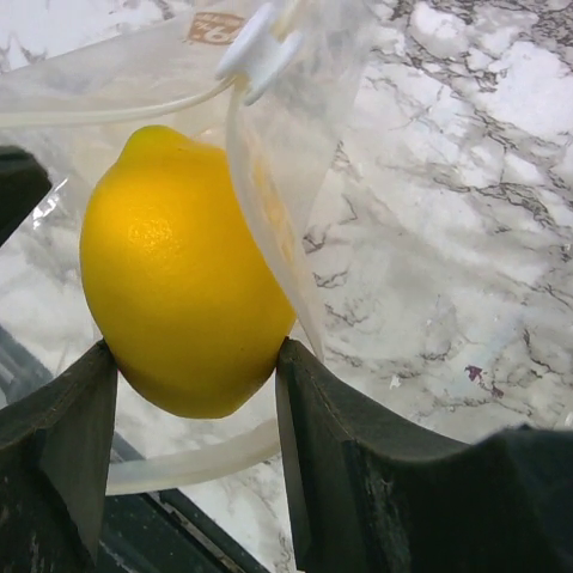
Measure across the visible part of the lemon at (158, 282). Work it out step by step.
Actual span: about 4.9 cm
Edges: (91, 312), (254, 241)
Apparent span = sqrt((254 - 91)^2 + (312 - 241)^2) = 178 px
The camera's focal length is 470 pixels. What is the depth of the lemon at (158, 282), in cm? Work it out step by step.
Distance = focal length * actual span / apparent span = 470 * 4.9 / 178 = 12.9 cm
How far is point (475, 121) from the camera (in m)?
0.270
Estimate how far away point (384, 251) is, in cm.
29.6
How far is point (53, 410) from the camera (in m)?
0.090
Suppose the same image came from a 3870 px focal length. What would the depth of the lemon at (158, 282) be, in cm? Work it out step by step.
Distance = focal length * actual span / apparent span = 3870 * 4.9 / 178 = 106.5 cm
